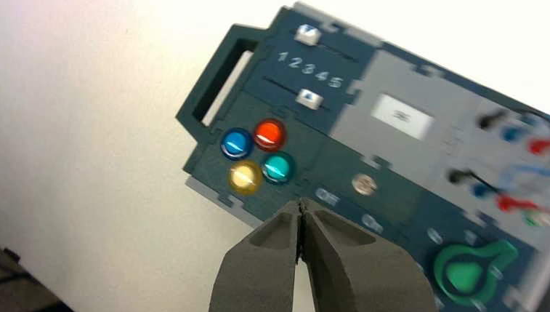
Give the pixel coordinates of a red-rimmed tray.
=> can't see any red-rimmed tray
Where in the image do you see a green button, and how far from the camera (in inches)?
=> (277, 168), 11.0in
